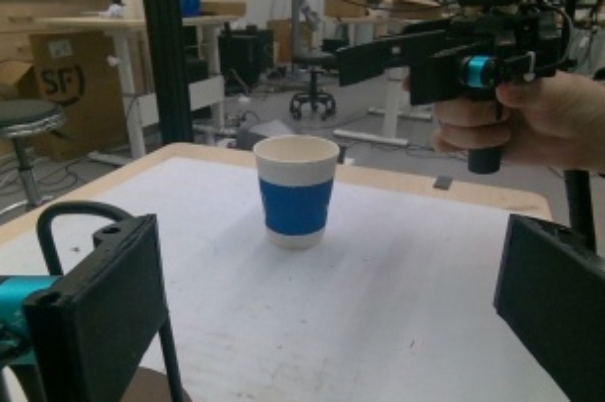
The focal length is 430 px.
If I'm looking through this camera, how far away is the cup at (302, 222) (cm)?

~40.0 centimeters.

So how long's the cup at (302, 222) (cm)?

~10.9 centimeters.

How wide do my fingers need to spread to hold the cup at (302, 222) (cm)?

~6.3 centimeters.

